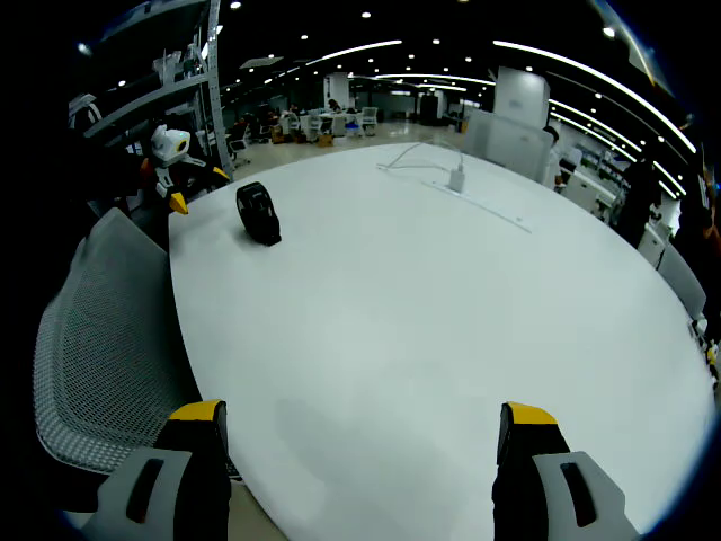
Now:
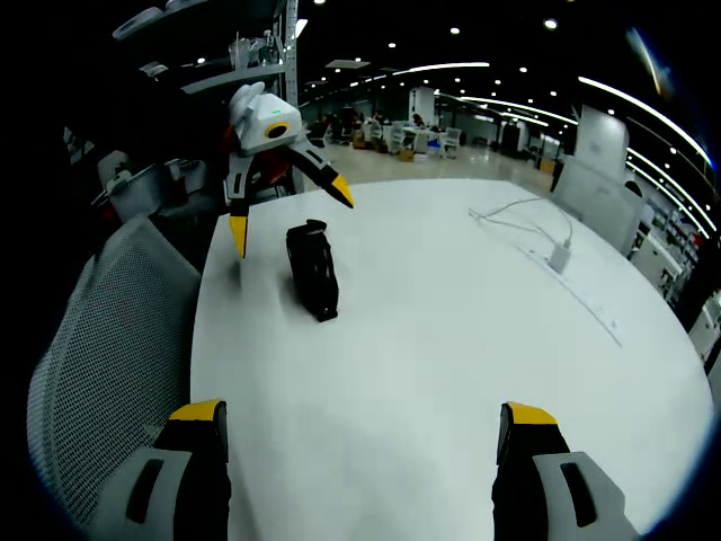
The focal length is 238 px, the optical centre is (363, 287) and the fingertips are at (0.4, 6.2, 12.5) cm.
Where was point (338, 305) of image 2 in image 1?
[280, 233]
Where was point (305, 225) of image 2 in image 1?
[248, 185]
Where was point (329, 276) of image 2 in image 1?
[271, 214]
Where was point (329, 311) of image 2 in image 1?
[275, 237]
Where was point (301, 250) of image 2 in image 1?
[247, 200]
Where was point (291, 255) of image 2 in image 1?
[241, 206]
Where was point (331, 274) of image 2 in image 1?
[272, 212]
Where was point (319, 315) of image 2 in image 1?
[267, 242]
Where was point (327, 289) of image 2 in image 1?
[270, 223]
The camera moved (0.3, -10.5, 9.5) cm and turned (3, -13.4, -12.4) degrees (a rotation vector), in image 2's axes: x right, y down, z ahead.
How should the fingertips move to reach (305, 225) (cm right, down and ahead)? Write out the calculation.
In image 1: (248, 185)
Lens distortion: too large to triangulate
Estimated depth ≈ 28.2 cm
Right of the camera ≈ -7.1 cm
Down from the camera ≈ -7.6 cm
Offset = (right, down, depth) − fingertips = (-7.1, -7.6, 28.2) − (0.4, 6.2, 12.5) = (-7.5, -13.8, 15.7) cm
Would closing now pinch that exact spot? no
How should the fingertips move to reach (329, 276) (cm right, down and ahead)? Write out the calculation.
In image 1: (271, 214)
Lens distortion: too large to triangulate
Estimated depth ≈ 26.3 cm
Right of the camera = (x − centre x) × depth / focal length = (329 − 363) × 26.3 / 238 = -3.8 cm
Down from the camera = (y − centre y) × depth / focal length = (276 − 287) × 26.3 / 238 = -1.2 cm
Offset = (right, down, depth) − fingertips = (-3.8, -1.2, 26.3) − (0.4, 6.2, 12.5) = (-4.2, -7.4, 13.8) cm
Would closing now pinch that exact spot? no
